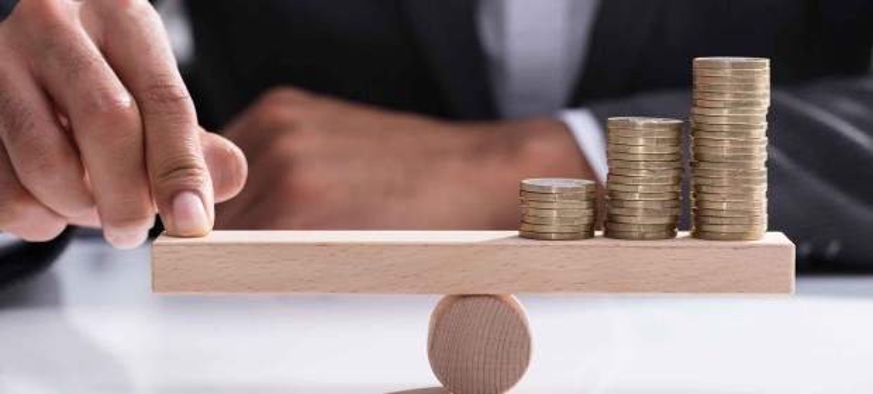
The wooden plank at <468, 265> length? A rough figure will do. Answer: about 19 cm
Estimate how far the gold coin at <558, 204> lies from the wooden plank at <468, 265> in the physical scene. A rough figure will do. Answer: about 3 cm
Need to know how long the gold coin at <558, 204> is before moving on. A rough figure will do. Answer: about 2 cm
